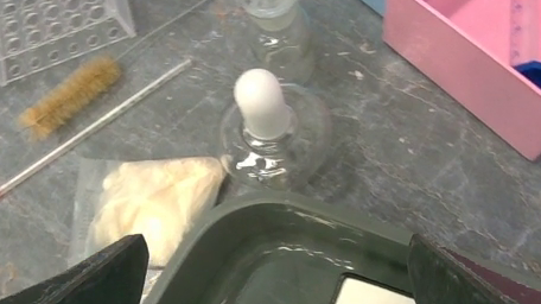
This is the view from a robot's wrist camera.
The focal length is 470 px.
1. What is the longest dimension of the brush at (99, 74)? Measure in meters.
0.088 meters.
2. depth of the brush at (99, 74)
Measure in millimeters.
385 millimeters.
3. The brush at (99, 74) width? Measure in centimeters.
2.6 centimeters.
